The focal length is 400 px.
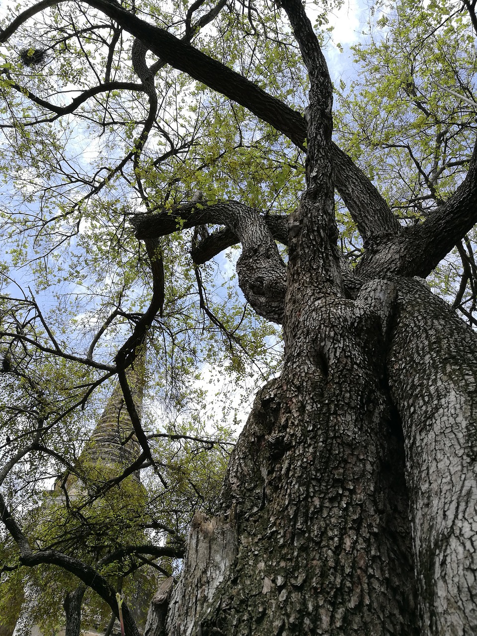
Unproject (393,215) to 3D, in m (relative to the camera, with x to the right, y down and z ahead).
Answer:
(1.89, -1.25, 4.90)

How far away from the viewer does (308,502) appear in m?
2.09

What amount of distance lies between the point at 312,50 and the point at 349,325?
3.57m

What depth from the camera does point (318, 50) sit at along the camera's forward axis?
4.71 meters

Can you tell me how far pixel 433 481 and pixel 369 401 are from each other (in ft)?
2.36

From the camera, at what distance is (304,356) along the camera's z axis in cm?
297

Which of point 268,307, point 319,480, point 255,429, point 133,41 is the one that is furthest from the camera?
point 133,41

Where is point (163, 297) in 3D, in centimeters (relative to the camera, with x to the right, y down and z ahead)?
(-150, -41, 798)

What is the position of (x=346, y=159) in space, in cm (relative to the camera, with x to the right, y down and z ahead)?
(141, -207, 524)

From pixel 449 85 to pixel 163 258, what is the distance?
20.3ft

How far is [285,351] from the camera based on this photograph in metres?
3.36

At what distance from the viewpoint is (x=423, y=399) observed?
7.70 feet

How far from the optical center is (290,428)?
2.52 m

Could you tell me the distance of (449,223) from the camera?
4.03 meters

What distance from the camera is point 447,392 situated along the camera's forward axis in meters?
2.25

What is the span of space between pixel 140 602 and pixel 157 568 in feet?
18.7

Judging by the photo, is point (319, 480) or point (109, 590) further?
point (109, 590)

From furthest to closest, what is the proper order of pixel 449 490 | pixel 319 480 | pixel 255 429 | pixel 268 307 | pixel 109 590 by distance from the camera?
pixel 109 590 > pixel 268 307 > pixel 255 429 > pixel 319 480 > pixel 449 490

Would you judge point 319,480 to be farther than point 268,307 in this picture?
No

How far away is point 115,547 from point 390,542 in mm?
6992

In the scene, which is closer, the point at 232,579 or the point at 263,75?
the point at 232,579

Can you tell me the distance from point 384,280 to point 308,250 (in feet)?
2.56

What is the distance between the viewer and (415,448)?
219cm
